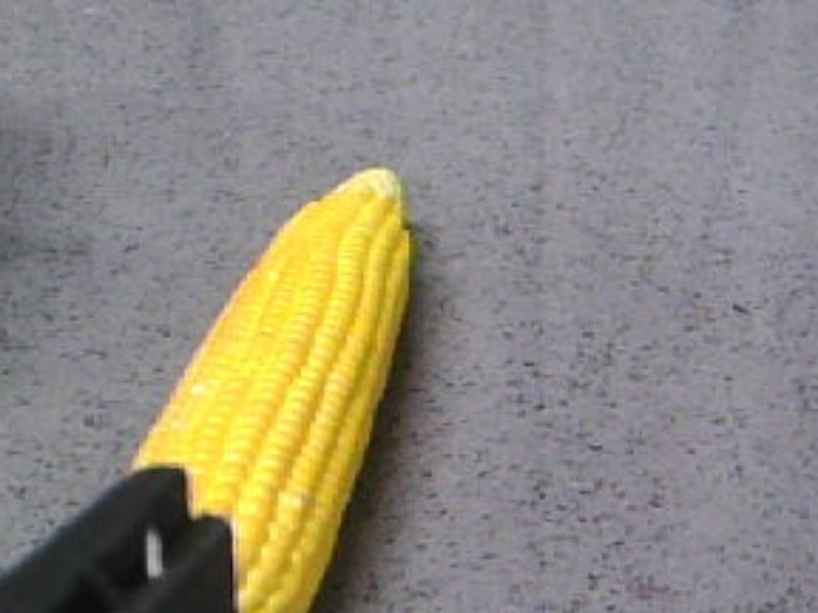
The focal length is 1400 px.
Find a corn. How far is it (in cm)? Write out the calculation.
Location: (265, 424)
Edge pixels: (183, 378), (367, 437)
Size in pixels = sqrt((367 - 183)^2 + (437 - 378)^2) = 193 px
Physical size: about 4.7 cm
Distance = focal length * physical size / size in pixels = 1400 * 4.7 / 193 = 34.1 cm
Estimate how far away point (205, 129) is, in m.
0.53
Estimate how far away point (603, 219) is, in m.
0.49
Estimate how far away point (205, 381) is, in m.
0.34
